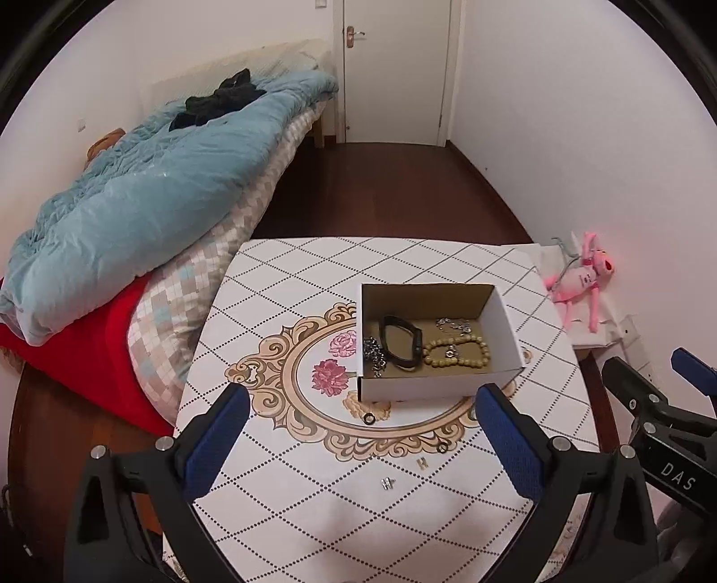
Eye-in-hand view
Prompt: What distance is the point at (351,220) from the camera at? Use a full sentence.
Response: The camera sees the point at (351,220) at a depth of 126.9 centimeters.

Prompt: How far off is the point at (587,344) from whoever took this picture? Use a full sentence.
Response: The camera is separated from the point at (587,344) by 60.9 centimeters.

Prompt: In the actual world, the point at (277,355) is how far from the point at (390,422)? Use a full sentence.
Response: In the real scene, the point at (277,355) and the point at (390,422) are separated by 16.1 centimeters, point to point.

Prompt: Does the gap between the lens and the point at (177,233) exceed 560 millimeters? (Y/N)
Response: N.

